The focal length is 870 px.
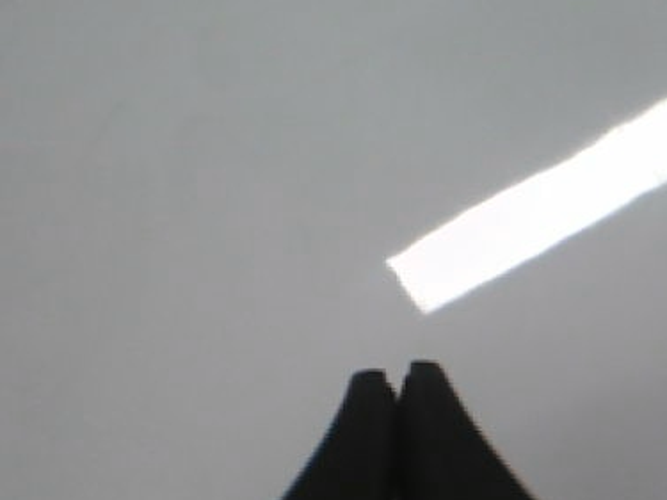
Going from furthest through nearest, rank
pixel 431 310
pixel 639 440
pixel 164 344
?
pixel 164 344 > pixel 431 310 > pixel 639 440

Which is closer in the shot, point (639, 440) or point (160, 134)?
point (639, 440)

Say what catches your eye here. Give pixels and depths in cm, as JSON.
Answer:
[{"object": "glare strip", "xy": [612, 168], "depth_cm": 26.7}]

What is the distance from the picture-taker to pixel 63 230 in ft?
1.177

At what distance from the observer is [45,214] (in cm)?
36.6

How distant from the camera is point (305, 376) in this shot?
0.956ft

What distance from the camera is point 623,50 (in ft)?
0.902

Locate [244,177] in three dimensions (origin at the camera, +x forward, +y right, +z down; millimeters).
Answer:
(326, -33, -27)

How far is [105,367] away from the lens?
0.328 meters

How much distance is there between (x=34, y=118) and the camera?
15.24 inches

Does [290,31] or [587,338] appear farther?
[290,31]

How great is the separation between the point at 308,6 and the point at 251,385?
14.6 centimetres

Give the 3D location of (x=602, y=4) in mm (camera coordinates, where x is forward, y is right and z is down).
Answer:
(282, 90, -82)

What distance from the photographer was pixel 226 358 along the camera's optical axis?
1.006ft

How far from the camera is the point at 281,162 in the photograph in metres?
0.320

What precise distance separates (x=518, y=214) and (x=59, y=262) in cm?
18.5

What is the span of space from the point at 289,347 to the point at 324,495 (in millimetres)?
214

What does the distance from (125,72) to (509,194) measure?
0.590 ft
